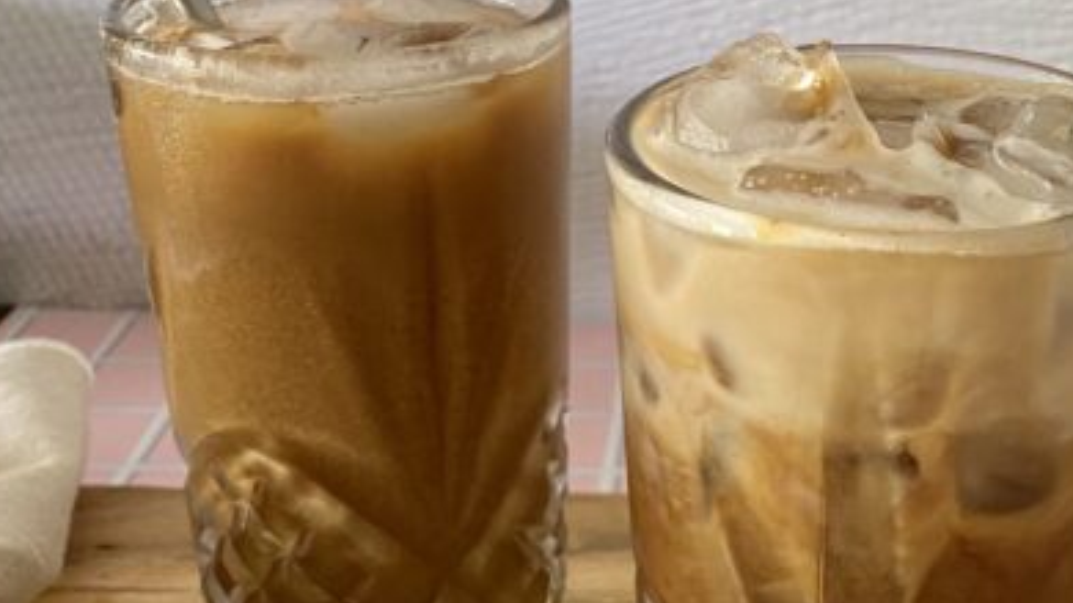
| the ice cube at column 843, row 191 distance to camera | 39 centimetres |
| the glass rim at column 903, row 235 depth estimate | 38 centimetres |
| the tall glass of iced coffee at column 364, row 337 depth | 46 centimetres |
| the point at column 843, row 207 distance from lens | 39 centimetres |
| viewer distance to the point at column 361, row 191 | 45 centimetres |
